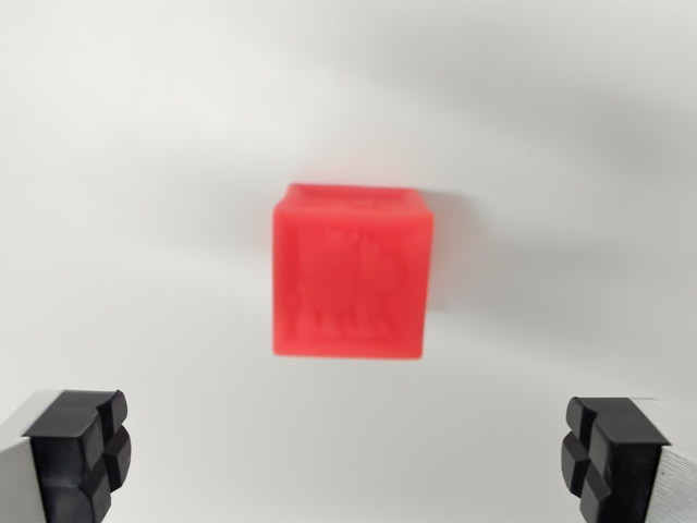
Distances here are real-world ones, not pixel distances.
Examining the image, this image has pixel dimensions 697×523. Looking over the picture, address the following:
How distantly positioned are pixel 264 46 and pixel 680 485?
198 millimetres

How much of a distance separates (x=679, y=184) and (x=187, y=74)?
0.675 ft

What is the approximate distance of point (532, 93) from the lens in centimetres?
22.1

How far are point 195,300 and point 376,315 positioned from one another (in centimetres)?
9.4

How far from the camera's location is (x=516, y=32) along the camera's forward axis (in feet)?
0.705

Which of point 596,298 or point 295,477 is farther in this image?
point 295,477

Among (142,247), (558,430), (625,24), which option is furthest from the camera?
(558,430)

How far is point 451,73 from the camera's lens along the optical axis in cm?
22.0

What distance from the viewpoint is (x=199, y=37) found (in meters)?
0.217

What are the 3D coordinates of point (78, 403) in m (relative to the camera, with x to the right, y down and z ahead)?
(-0.049, 0.025, 0.098)

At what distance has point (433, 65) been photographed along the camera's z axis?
0.718 feet

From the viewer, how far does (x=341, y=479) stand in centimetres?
27.3

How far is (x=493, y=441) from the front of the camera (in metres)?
0.266

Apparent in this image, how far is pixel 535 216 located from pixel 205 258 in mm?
144

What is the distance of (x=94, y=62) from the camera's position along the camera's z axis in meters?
0.219

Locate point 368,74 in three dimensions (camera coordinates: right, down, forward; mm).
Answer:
(5, -75, 220)

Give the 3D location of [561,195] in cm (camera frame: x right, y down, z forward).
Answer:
(8.6, -2.8, 23.3)

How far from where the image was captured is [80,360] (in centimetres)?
25.6

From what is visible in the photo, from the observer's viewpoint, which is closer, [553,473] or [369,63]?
[369,63]

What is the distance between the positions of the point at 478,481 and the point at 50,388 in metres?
0.209

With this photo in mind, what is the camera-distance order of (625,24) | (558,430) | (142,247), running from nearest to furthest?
(625,24), (142,247), (558,430)

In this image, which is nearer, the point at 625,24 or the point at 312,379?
the point at 625,24

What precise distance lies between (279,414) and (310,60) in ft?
0.523
